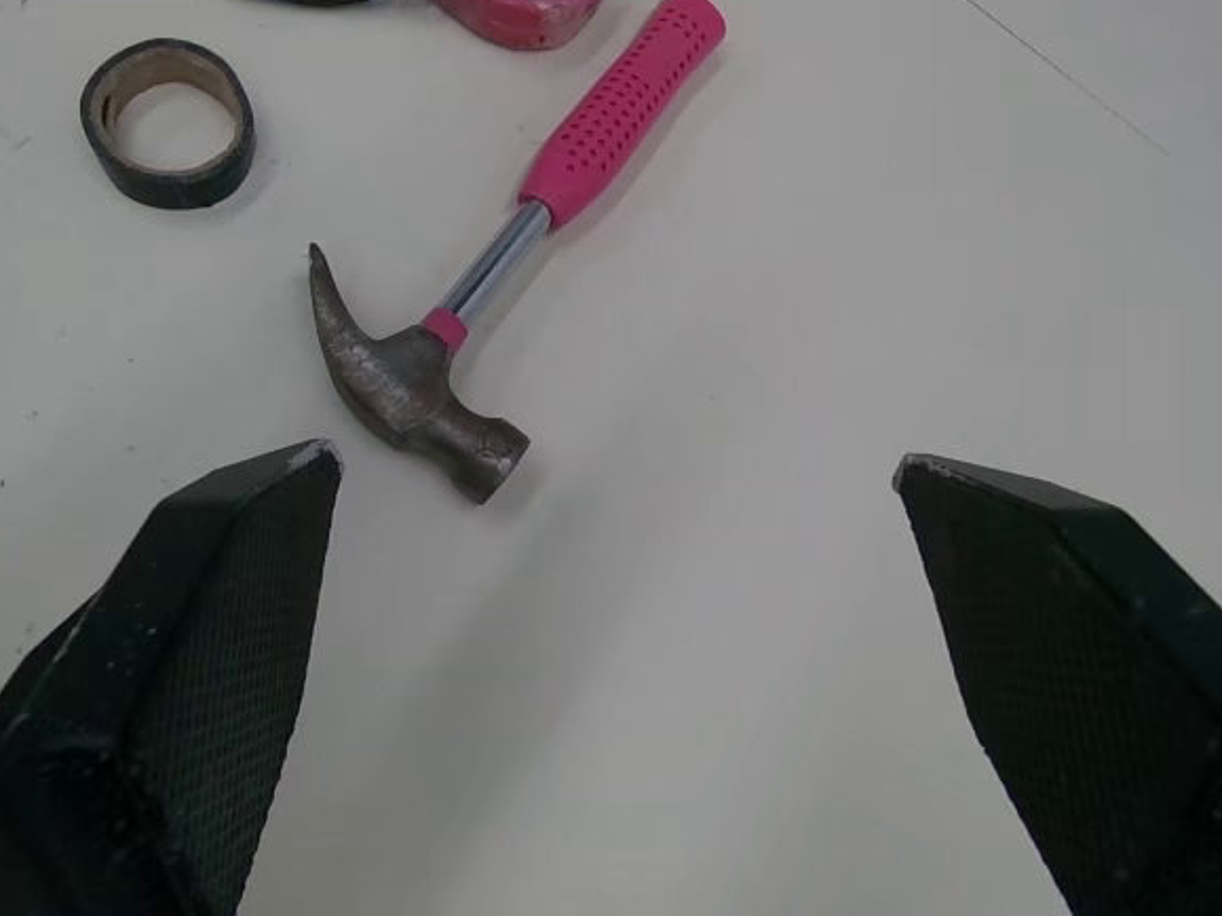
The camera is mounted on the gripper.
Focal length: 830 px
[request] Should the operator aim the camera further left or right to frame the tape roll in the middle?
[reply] left
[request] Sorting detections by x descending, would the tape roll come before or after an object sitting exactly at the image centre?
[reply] after
